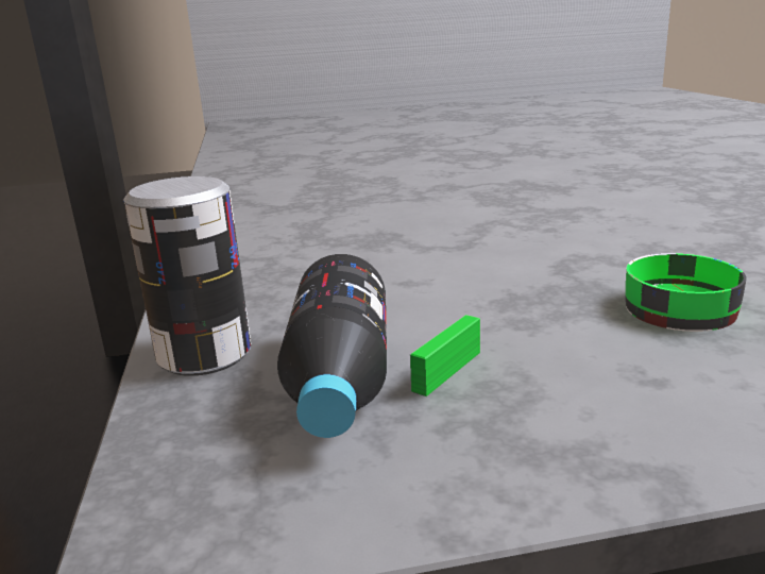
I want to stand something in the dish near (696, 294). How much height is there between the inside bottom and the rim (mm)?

25

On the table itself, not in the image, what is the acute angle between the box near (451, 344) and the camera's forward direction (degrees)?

38

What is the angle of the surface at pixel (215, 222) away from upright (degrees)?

0

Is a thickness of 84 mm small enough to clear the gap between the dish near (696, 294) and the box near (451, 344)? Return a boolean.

True

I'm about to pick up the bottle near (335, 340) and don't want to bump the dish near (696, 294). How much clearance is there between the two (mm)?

181

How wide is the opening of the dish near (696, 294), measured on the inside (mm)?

77

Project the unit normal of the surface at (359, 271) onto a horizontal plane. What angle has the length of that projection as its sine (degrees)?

29

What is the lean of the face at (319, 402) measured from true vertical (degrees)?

0

